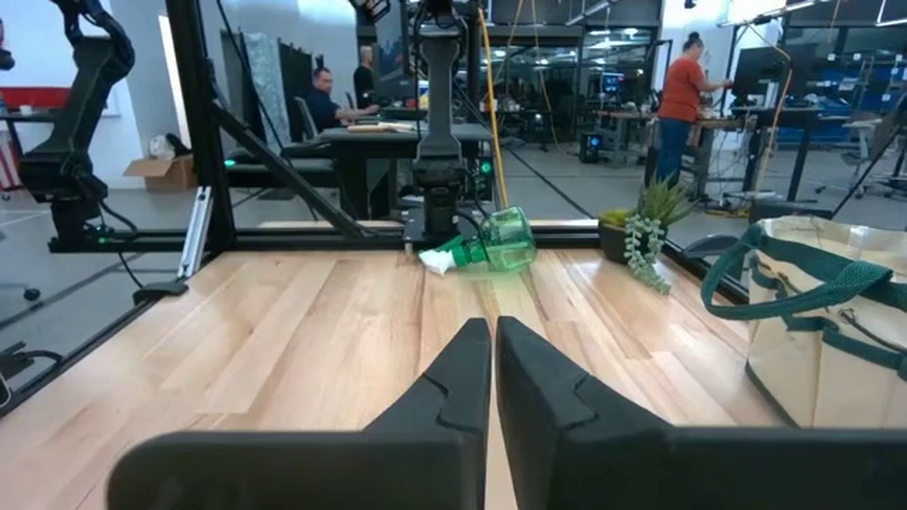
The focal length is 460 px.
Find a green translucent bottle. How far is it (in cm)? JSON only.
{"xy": [502, 247], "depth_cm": 67.5}
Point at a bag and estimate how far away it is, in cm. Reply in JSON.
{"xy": [824, 312], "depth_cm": 29.3}
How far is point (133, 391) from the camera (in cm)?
40.1
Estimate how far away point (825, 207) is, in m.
4.31
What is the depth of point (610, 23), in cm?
527.9
